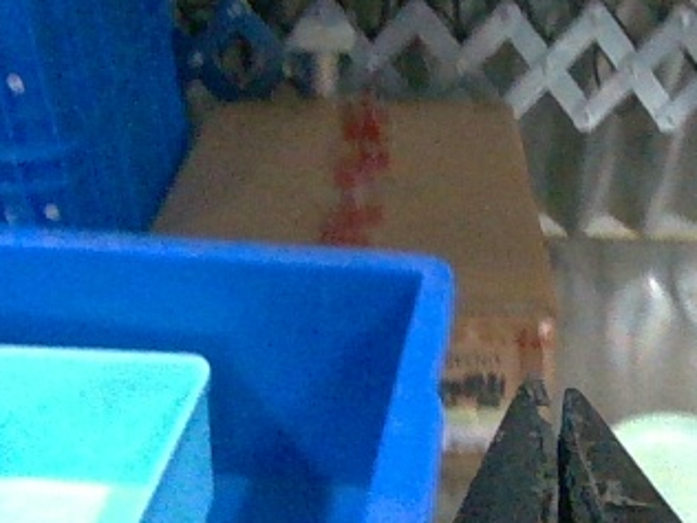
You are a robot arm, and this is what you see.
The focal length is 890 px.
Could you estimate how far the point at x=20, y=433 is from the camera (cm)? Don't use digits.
Fifty-six centimetres.
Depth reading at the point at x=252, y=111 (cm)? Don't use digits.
One hundred seven centimetres.
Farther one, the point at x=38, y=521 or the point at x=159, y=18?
The point at x=159, y=18.
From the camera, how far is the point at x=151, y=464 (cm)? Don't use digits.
Fifty-five centimetres.
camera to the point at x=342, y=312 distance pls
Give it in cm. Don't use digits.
Fifty centimetres.
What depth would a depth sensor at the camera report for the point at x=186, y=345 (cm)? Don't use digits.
Fifty-three centimetres.
